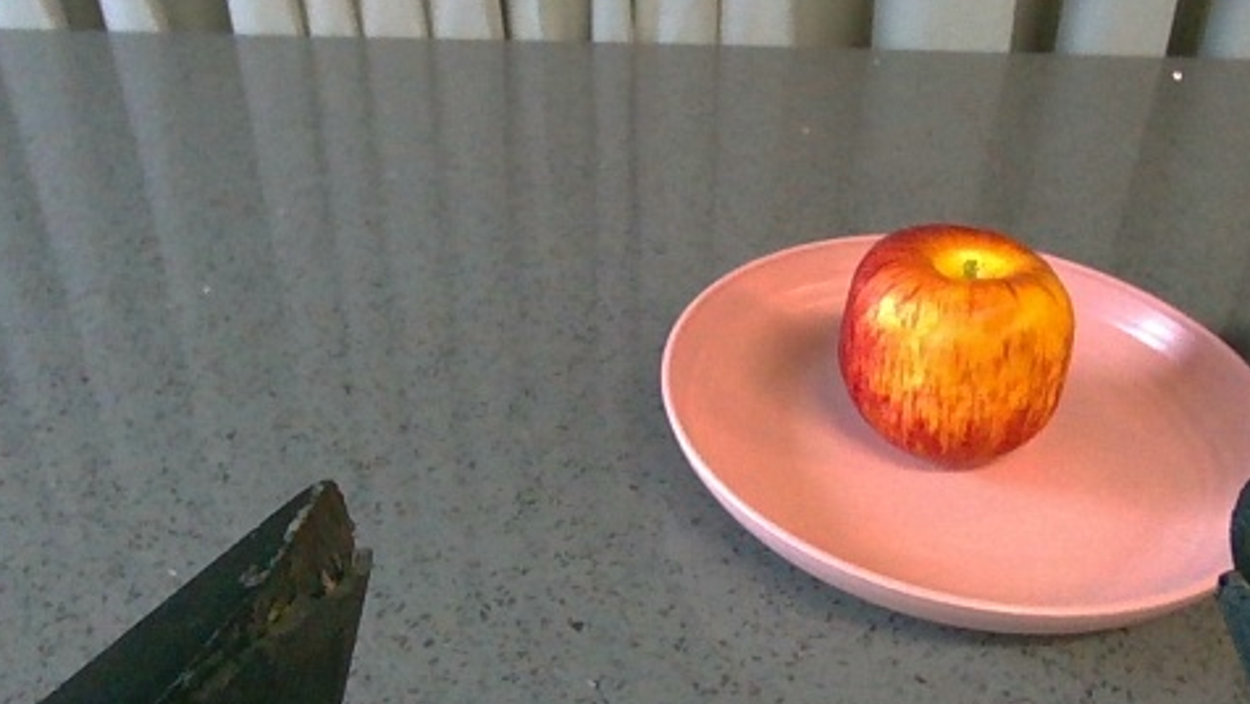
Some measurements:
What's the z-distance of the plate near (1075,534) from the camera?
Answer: Approximately 30.9 centimeters.
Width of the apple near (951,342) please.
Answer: 6.8 centimeters or so.
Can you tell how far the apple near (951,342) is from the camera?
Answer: Its depth is about 30.1 centimeters.
